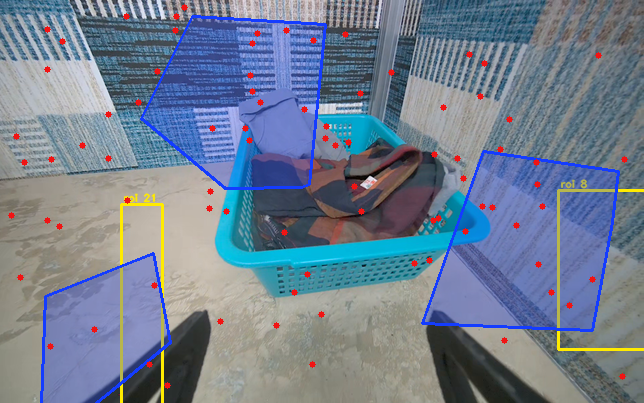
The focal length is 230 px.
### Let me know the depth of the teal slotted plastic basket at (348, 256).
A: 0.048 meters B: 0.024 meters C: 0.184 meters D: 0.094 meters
C: 0.184 meters

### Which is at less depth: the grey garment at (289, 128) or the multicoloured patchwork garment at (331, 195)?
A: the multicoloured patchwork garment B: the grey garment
A: the multicoloured patchwork garment

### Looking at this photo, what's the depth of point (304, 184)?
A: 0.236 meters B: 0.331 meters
B: 0.331 meters

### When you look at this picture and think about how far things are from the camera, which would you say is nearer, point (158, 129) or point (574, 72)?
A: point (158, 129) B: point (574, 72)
B: point (574, 72)

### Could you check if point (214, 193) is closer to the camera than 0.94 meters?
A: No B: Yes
B: Yes

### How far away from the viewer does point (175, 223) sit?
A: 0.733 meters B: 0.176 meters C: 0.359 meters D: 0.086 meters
C: 0.359 meters

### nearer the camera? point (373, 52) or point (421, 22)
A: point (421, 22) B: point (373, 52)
A: point (421, 22)

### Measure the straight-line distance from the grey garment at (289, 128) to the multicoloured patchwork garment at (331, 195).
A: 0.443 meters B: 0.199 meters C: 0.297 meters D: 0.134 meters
B: 0.199 meters

